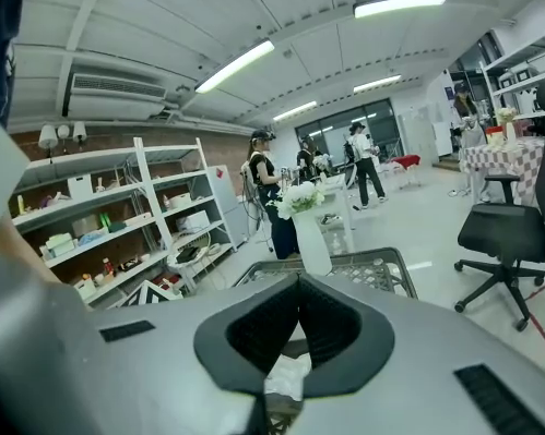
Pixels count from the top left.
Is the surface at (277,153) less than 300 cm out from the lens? No
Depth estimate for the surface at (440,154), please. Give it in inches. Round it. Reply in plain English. From the lens, the surface at (440,154) is about 114 in away.
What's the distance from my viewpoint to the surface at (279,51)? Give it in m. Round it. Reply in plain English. The surface at (279,51) sits 1.77 m from the camera.
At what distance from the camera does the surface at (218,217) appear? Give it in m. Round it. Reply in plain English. The distance from the camera to the surface at (218,217) is 2.76 m.
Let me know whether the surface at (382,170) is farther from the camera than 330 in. No
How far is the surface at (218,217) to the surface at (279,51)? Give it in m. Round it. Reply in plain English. The vector from the surface at (218,217) to the surface at (279,51) has a length of 2.82 m.
